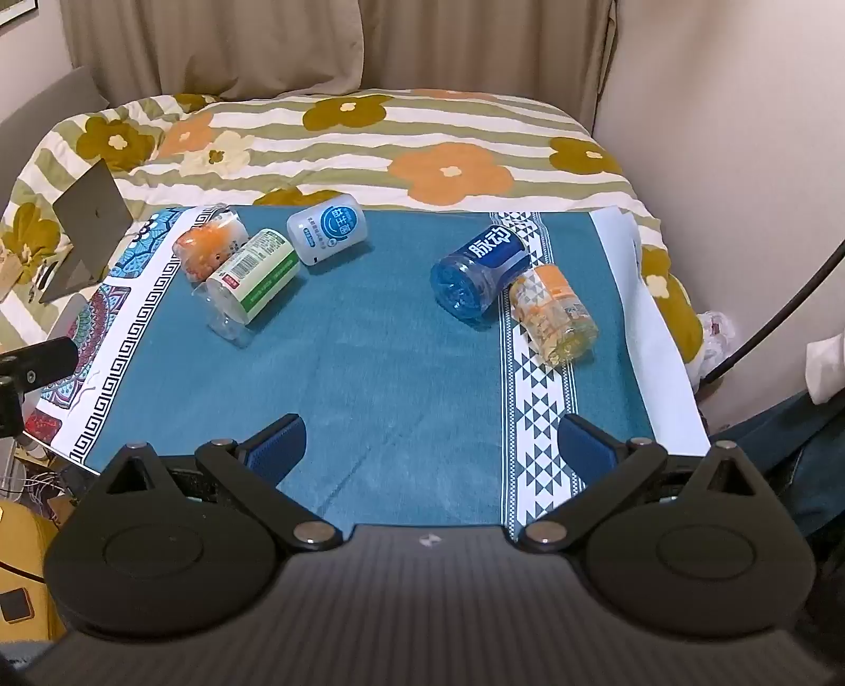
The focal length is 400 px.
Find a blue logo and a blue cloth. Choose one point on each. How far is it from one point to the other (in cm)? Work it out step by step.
Blue logo: pixel (328, 229), depth ≈ 37.7 cm
Blue cloth: pixel (369, 369), depth ≈ 33.8 cm
Difference in the image plane ≈ 14.3 cm
Depth difference = 37.7 - 33.8 = 3.9 cm
Total distance = sqrt(difference in the image plane^2 + depth difference^2) = sqrt(14.3^2 + 3.9^2) = 14.8 cm
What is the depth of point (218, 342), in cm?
34.7
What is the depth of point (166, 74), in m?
1.055
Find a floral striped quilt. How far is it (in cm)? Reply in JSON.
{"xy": [344, 142], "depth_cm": 91.5}
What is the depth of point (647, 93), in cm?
85.9
